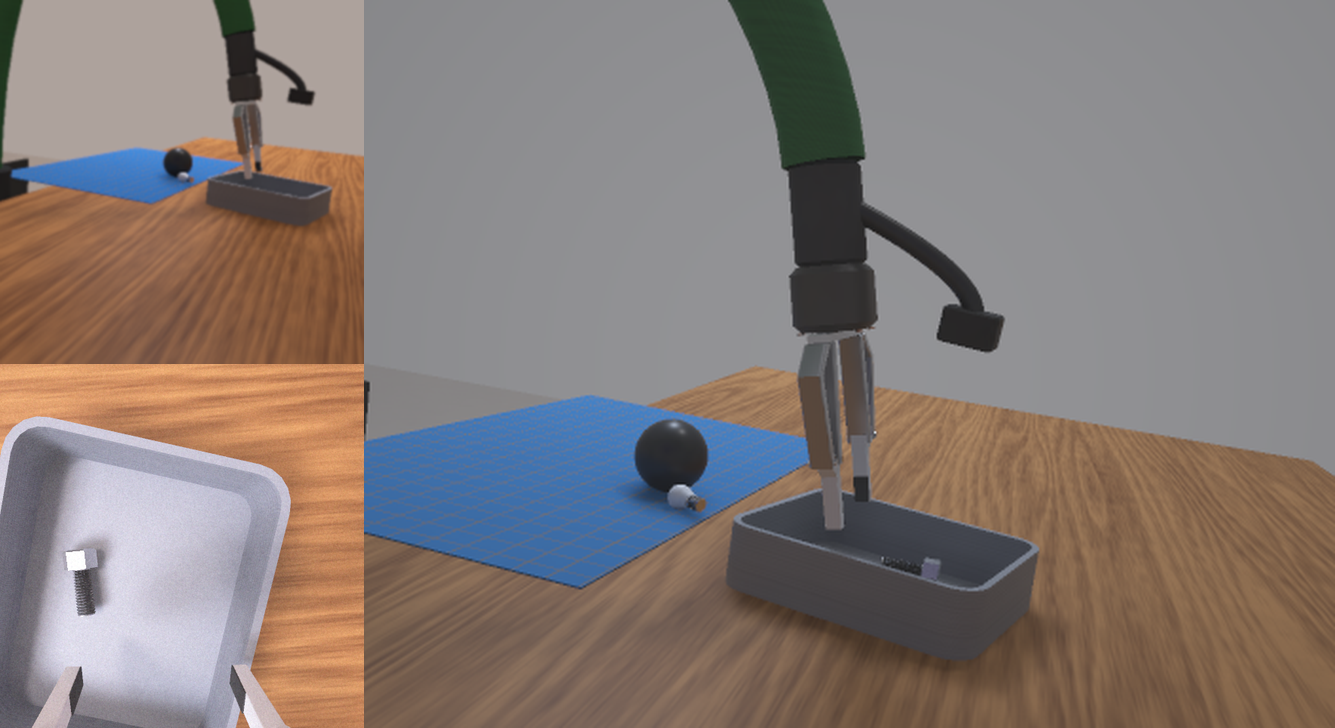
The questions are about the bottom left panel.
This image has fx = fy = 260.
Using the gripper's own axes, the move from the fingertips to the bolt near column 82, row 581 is 0.045 m left, 0.031 m up and 0.049 m forward.
